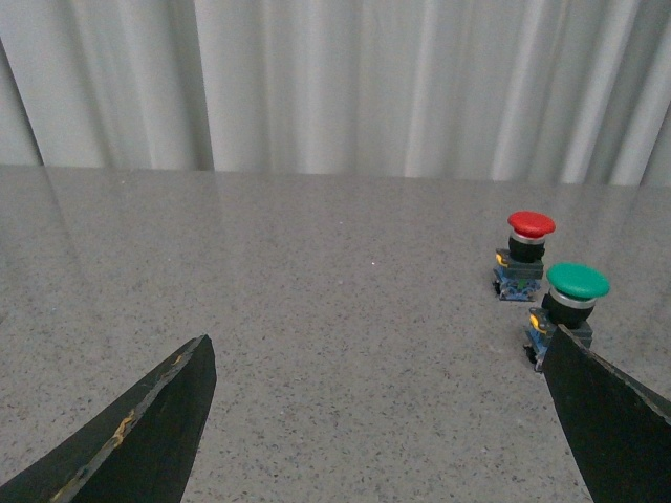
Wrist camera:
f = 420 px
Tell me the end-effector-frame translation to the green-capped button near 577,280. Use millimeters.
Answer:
right: 152 mm; down: 82 mm; forward: 155 mm
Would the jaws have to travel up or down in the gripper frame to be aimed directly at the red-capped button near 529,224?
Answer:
down
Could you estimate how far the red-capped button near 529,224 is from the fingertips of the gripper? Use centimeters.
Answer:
about 30 cm
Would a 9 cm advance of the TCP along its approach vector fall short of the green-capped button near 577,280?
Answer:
yes
